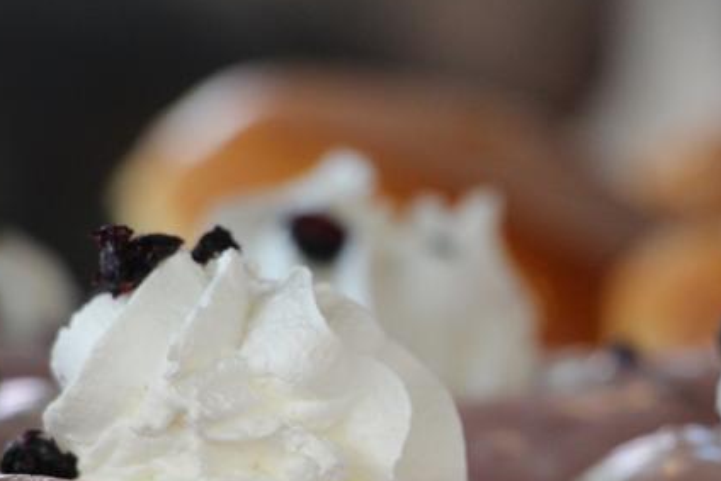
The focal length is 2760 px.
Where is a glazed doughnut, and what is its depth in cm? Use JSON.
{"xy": [403, 158], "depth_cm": 52.6}
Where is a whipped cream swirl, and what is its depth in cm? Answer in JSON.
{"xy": [255, 396], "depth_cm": 26.9}
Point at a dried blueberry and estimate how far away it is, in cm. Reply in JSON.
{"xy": [128, 257], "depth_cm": 27.2}
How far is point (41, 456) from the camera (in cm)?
26.4
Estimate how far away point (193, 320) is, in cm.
26.8
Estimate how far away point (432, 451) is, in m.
0.28
